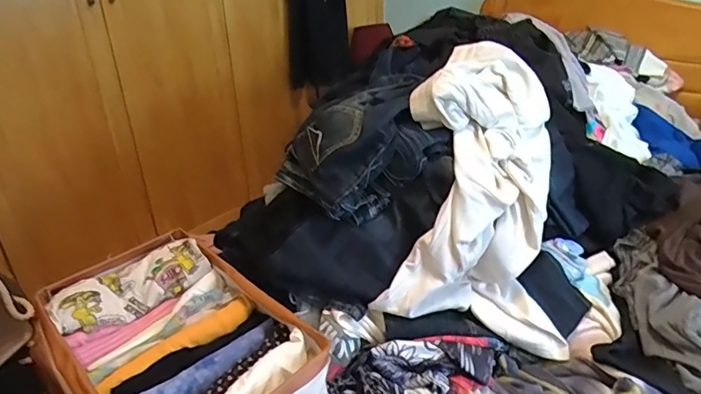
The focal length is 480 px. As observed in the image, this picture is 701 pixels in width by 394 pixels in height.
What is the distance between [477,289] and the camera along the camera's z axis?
0.868 m

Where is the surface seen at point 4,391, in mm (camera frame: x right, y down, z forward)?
(-861, 484, 1197)

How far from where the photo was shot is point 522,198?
0.826m

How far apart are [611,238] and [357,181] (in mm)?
610

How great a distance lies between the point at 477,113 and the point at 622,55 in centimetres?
115.7

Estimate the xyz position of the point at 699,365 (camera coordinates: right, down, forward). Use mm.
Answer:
(553, 268, 763)

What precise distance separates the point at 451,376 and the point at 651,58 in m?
1.476

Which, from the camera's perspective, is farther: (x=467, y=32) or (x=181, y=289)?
(x=467, y=32)

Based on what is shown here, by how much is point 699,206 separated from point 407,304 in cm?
68.0

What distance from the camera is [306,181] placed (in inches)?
34.41

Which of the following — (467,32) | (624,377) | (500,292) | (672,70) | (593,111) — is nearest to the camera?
(624,377)

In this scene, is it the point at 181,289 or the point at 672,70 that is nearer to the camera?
the point at 181,289

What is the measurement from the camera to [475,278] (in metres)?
0.878

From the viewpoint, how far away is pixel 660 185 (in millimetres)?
1069

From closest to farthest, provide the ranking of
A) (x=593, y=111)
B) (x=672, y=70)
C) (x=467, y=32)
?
(x=467, y=32) → (x=593, y=111) → (x=672, y=70)

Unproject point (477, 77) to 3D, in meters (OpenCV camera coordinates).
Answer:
(0.230, -0.217, 0.873)

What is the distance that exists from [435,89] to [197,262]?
21.06 inches

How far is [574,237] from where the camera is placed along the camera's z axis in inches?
40.07

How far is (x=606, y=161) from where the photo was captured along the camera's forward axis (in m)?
1.009

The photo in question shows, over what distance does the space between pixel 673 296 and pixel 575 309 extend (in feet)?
0.584

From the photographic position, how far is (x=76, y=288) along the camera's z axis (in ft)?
2.662

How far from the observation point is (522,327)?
852 millimetres

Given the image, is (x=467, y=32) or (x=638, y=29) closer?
(x=467, y=32)
